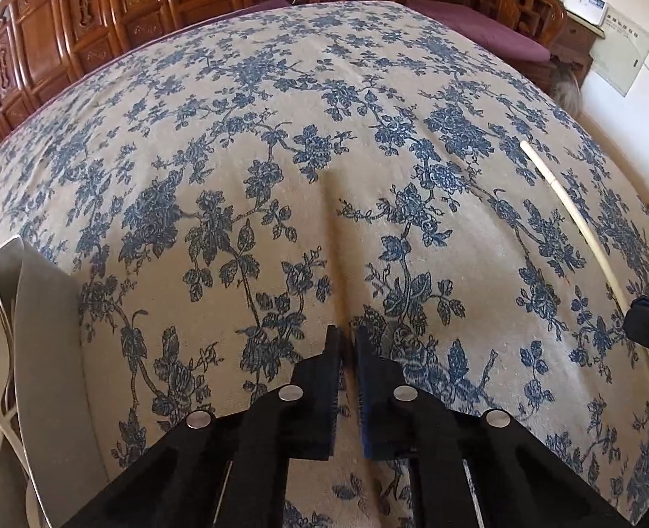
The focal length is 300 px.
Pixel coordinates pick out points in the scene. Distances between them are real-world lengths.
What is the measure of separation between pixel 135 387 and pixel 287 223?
0.120m

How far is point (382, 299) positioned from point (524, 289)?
8.2 centimetres

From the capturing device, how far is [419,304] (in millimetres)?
136

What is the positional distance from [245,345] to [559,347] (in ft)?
0.530

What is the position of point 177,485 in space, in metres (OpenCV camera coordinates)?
(-0.033, 0.048, 0.045)

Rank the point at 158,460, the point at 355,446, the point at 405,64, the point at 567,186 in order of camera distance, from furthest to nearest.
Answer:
the point at 405,64, the point at 567,186, the point at 355,446, the point at 158,460

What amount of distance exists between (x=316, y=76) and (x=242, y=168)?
0.134 meters

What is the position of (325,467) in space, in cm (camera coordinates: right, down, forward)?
(-0.1, 8.5, 10.4)

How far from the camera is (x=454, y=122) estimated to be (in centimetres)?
20.2

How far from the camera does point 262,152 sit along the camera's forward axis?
18.8cm

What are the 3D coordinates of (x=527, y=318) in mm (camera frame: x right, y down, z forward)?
(106, 29, 129)

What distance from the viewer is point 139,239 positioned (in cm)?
15.9

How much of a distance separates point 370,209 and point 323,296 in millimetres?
58

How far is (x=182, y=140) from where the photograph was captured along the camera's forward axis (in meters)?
0.203

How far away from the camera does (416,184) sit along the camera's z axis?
171mm

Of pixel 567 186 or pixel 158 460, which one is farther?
pixel 567 186

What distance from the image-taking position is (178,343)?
0.130 meters

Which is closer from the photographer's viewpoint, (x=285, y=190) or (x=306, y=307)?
(x=306, y=307)

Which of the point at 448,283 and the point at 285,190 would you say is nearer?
the point at 448,283

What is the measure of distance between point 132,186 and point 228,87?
0.132 m

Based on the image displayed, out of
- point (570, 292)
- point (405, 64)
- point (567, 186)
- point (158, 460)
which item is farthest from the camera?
point (405, 64)

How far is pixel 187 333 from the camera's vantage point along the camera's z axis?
0.133 metres

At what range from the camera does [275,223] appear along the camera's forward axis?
16.0 centimetres
